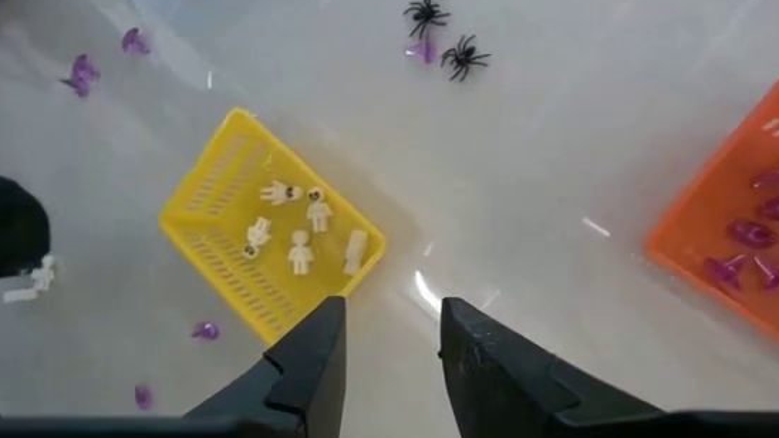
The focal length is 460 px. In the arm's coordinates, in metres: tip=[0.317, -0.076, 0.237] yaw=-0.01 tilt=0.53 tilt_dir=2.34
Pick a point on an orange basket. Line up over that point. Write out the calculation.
Orange basket: pixel (775, 134)
Going straight down, the gripper lands at: (502, 274)
Offset right in the image ≈ 0.154 m
Offset up in the image ≈ 0.087 m
Image right, in the arm's axes = (cos(yaw), sin(yaw)) = (cos(-0.01), sin(-0.01)) = (1.000, -0.010)
Image up, in the arm's axes = (-sin(yaw), cos(yaw)) = (0.010, 1.000)
Move = offset right * image right + offset up * image up = 0.154 * (1.000, -0.010) + 0.087 * (0.010, 1.000) = (0.155, 0.085) m
New position = tip + move = (0.317, -0.076) + (0.155, 0.085) = (0.472, 0.009) m
Length of the move = sqrt(0.155^2 + 0.085^2) = 0.177 m
Lined up to begin with (within 0.02 m)? 0.177 >= 0.02, so no
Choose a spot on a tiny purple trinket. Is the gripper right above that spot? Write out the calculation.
Tiny purple trinket: pixel (206, 332)
Going straight down, the gripper lands at: (502, 274)
Offset right in the image ≈ -0.249 m
Offset up in the image ≈ -0.056 m
Image right, in the arm's axes = (cos(yaw), sin(yaw)) = (cos(-0.01), sin(-0.01)) = (1.000, -0.010)
Image up, in the arm's axes = (-sin(yaw), cos(yaw)) = (0.010, 1.000)
Move = offset right * image right + offset up * image up = -0.249 * (1.000, -0.010) + (-0.056) * (0.010, 1.000) = (-0.250, -0.054) m
New position = tip + move = (0.317, -0.076) + (-0.250, -0.054) = (0.067, -0.130) m
Length of the move = sqrt((-0.250)^2 + (-0.054)^2) = 0.256 m
Lined up (within 0.02 m)? 0.256 >= 0.02, so no
